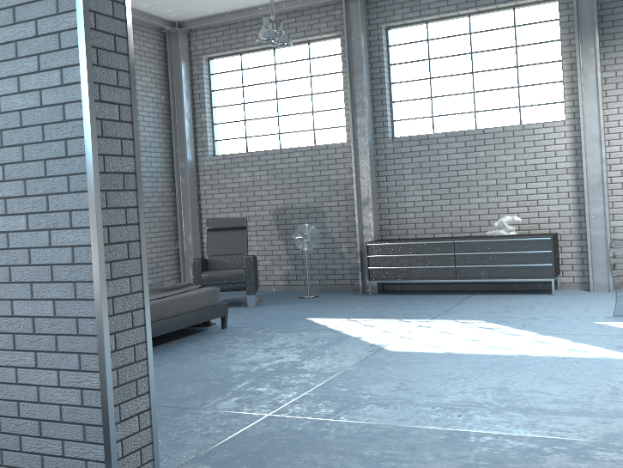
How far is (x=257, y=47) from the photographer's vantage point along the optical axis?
1085cm

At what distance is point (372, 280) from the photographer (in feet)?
31.8

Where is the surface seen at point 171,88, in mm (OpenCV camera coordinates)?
(-2068, -2138, 11077)

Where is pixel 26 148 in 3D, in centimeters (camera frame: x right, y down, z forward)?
(-118, -35, 309)

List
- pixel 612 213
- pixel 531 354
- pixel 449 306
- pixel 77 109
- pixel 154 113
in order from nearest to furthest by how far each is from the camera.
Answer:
pixel 77 109 < pixel 531 354 < pixel 449 306 < pixel 612 213 < pixel 154 113

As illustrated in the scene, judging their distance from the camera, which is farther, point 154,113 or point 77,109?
point 154,113

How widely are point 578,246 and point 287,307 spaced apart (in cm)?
352

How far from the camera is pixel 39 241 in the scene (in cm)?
309

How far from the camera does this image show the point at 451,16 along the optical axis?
32.1 feet

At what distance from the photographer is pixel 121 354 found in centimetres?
308

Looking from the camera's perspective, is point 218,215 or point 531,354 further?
point 218,215

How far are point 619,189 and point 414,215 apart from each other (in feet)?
8.05

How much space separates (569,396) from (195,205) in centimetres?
753

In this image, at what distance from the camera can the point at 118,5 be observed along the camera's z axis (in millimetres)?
3136

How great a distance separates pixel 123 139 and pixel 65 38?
1.52 feet

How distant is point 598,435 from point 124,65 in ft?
9.20

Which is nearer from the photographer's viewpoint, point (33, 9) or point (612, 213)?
point (33, 9)

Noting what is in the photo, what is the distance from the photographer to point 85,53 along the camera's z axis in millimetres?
2933

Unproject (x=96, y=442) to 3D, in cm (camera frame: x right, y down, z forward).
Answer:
(-86, 83, 303)

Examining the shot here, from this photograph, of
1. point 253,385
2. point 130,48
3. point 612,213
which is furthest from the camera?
point 612,213

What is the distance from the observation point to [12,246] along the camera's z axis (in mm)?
3157

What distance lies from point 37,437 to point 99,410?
1.21ft

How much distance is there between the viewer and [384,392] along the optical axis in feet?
15.7
